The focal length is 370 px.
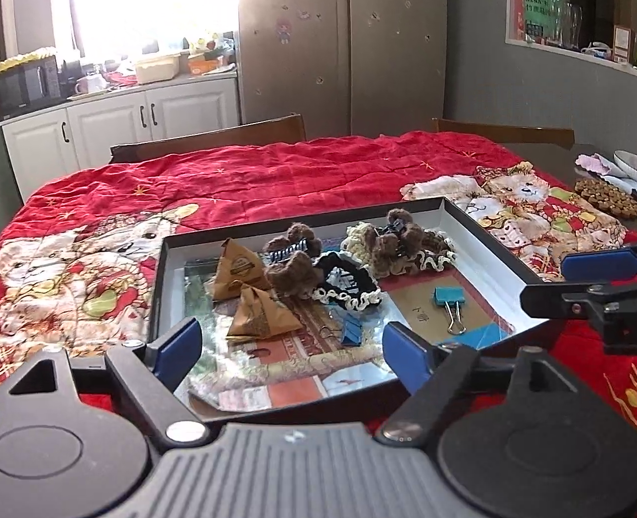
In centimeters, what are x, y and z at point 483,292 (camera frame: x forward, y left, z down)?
(32.6, -15.7, 3.3)

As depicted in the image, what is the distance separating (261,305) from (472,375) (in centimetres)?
20.2

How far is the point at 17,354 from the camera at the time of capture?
0.252 metres

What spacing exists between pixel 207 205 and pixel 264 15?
3.631 feet

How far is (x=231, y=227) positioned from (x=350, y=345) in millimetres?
170

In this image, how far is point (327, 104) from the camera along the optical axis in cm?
144.7

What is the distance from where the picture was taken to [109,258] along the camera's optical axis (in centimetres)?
38.6

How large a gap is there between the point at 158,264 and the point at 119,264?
0.106 metres

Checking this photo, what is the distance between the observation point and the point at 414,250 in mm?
335

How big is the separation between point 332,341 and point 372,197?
10.50 inches

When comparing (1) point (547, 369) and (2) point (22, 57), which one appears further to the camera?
(2) point (22, 57)

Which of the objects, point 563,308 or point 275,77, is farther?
point 275,77

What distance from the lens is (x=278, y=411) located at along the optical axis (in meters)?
0.196

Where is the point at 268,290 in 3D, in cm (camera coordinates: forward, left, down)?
(32.9, 4.4, 2.8)

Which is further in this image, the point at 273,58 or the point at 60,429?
the point at 273,58

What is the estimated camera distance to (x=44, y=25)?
4.640 ft

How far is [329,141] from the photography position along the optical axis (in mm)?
685

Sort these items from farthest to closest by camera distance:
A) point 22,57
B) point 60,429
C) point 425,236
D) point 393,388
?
point 22,57 → point 425,236 → point 393,388 → point 60,429

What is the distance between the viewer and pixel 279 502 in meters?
0.046

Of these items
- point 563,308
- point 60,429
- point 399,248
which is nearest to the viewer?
point 60,429

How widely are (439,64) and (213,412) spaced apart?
5.536 ft

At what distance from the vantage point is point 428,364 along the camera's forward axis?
10.8 cm

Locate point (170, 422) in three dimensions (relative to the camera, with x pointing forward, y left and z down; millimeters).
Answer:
(64, 29, 33)
